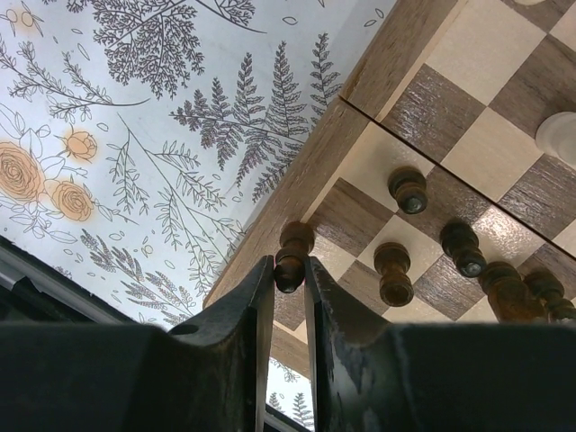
**Question:** How far does the camera sit from the spot at pixel (x=561, y=33) in mm? A rough figure will do.
**Answer:** I'd estimate 126 mm.

**Question:** I want to know how far the spot at pixel (x=317, y=92) is from the camera. Answer in mm. A rough figure will do.
**Answer:** Roughly 172 mm from the viewpoint.

**Question:** Is the spot at pixel (x=231, y=190) farther from the camera than the spot at pixel (x=496, y=309), or is it the other way around?
**Answer:** The spot at pixel (x=231, y=190) is the farther one.

**Question:** So how far away from us is the spot at pixel (x=40, y=148) in this picture in mm? A rough figure will do.
**Answer:** Its depth is about 213 mm.

**Question:** Camera distance of the spot at pixel (x=216, y=100) in mm? A rough figure will do.
**Answer:** The camera is 183 mm from the spot at pixel (x=216, y=100).

**Question:** Camera distance of the spot at pixel (x=402, y=52) in mm? A rough figure will do.
**Answer:** 137 mm or so.

**Question:** I need the actual distance from the spot at pixel (x=317, y=92) to the spot at pixel (x=40, y=148), not the on-screen one. Answer in mm. A rough figure will do.
**Answer:** 171 mm or so.

